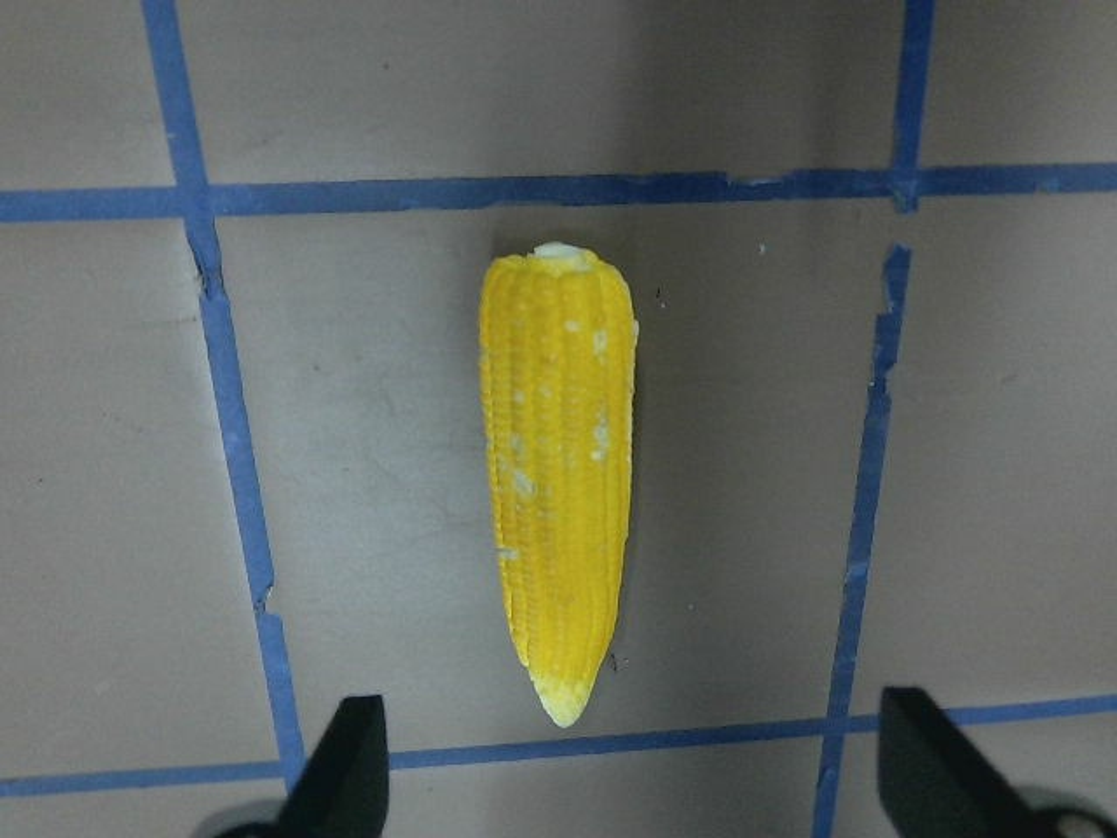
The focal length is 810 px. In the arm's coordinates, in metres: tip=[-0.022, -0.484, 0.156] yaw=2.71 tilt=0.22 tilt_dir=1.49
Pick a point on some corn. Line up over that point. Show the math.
Corn: at (555, 306)
Going straight down, the gripper lands at: (578, 498)
Gap right in the picture ≈ -0.006 m
Gap up in the picture ≈ 0.062 m
Picture right, in the arm's axes = (cos(yaw), sin(yaw)) = (cos(2.71), sin(2.71)) = (-0.908, 0.418)
Picture up, in the arm's axes = (-sin(yaw), cos(yaw)) = (-0.418, -0.908)
Move = gap right × picture right + gap up × picture up = -0.006 × (-0.908, 0.418) + 0.062 × (-0.418, -0.908) = (-0.020, -0.059) m
Goal = tip + move = (-0.022, -0.484) + (-0.020, -0.059) = (-0.042, -0.543) m
Distance to move = √((-0.020)² + (-0.059)²) = 0.062 m
Already lined up (within 0.02 m)? 0.062 ≥ 0.02, so no
